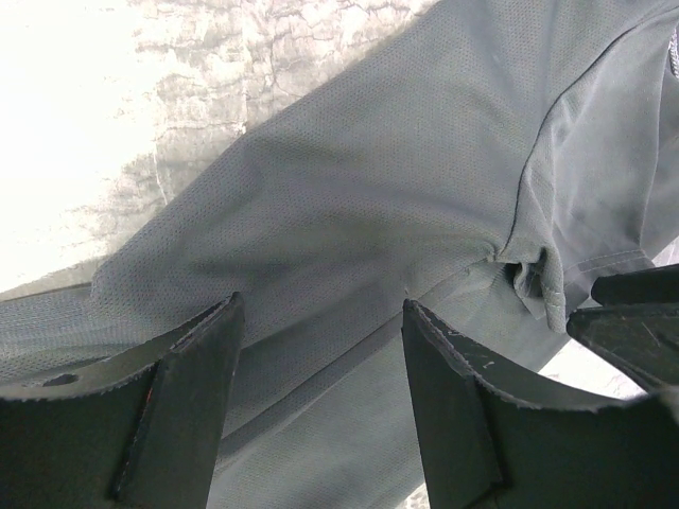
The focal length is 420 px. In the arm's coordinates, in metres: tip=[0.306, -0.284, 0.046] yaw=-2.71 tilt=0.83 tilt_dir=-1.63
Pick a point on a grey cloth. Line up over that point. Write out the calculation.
Grey cloth: at (484, 169)
Spot straight below the gripper: (297, 290)
Gap right in the picture ≈ 0.089 m
Gap up in the picture ≈ 0.052 m
Picture right, in the arm's axes = (cos(yaw), sin(yaw)) = (cos(-2.71), sin(-2.71)) = (-0.908, -0.418)
Picture up, in the arm's axes = (-sin(yaw), cos(yaw)) = (0.418, -0.908)
Move = gap right · picture right + gap up · picture up = 0.089 · (-0.908, -0.418) + 0.052 · (0.418, -0.908) = (-0.059, -0.084) m
Target = tip + move = (0.306, -0.284) + (-0.059, -0.084) = (0.247, -0.368) m
Length of the move = √((-0.059)² + (-0.084)²) = 0.103 m
Lined up before the move (within 0.02 m)? 0.103 ≥ 0.02, so no
